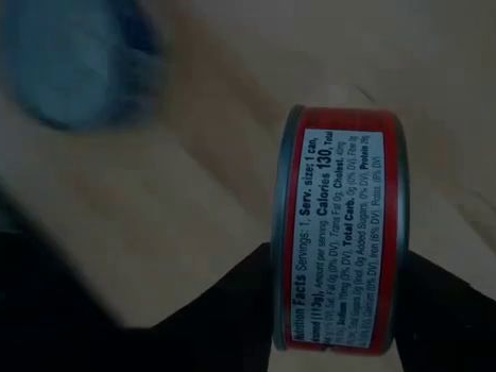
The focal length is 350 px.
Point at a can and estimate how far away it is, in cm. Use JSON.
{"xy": [342, 196], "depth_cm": 7.9}
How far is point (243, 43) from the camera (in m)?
0.19
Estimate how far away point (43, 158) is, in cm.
25.6
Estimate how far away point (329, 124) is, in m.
0.09
